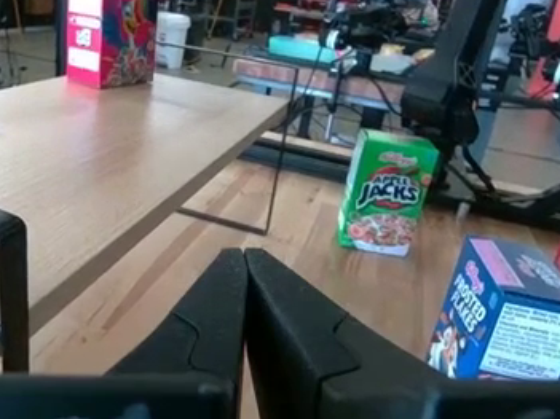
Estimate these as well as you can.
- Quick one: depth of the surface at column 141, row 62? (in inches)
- 18.4 in
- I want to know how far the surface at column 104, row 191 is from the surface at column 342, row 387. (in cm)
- 20.6 cm
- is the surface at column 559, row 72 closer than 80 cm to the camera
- No
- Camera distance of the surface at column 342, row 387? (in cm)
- 5.8 cm
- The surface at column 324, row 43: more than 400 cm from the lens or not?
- No
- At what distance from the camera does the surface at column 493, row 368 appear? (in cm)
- 29.3 cm
